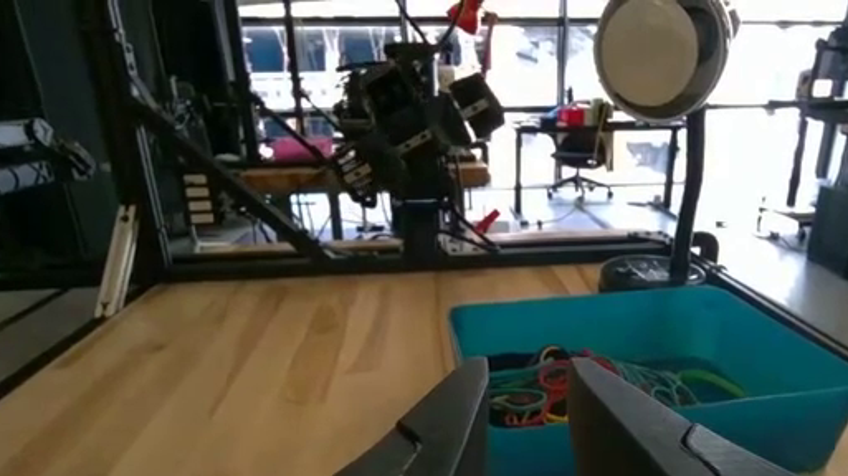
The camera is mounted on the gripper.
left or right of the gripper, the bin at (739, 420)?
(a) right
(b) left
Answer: (a)
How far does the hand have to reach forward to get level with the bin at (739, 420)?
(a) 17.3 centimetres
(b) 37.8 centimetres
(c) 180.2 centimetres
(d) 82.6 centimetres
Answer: (a)
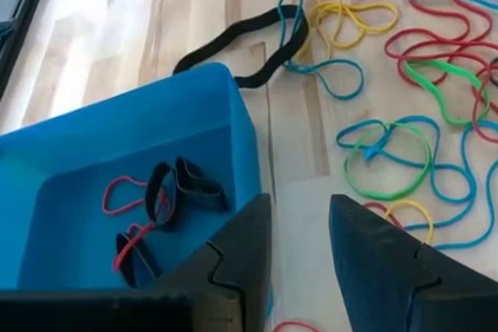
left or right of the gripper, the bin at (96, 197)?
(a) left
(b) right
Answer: (a)
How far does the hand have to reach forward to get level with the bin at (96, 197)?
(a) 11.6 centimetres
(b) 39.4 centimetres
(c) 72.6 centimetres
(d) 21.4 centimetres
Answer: (d)
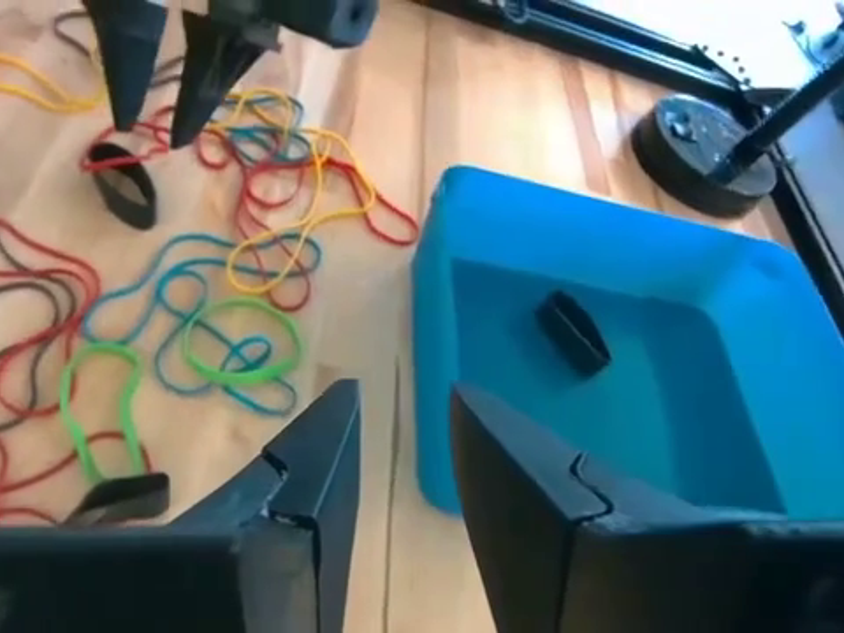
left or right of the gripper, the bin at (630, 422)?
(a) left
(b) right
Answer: (b)
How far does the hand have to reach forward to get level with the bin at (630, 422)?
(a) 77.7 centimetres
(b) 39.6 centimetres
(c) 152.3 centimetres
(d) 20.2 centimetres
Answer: (d)
